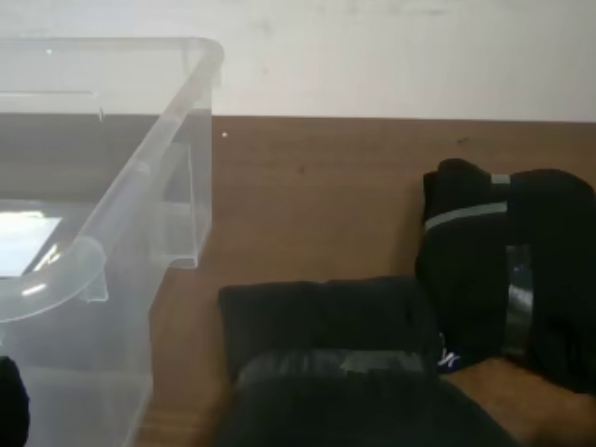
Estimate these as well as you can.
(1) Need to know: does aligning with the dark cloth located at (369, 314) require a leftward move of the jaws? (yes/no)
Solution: No.
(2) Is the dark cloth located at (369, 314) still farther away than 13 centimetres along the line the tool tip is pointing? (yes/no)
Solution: Yes.
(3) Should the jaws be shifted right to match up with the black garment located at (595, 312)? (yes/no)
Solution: Yes.
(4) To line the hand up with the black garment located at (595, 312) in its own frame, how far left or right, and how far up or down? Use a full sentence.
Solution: The gripper should go 15.0 centimetres to the right and 11.3 centimetres down.
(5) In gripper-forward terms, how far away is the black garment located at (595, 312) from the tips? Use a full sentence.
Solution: The approach depth from the fingertips to the black garment located at (595, 312) is about 16.6 centimetres.
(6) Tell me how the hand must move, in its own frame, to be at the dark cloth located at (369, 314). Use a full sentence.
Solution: The gripper should go 3.6 centimetres to the right, 12.5 centimetres down and 17.9 centimetres forward.
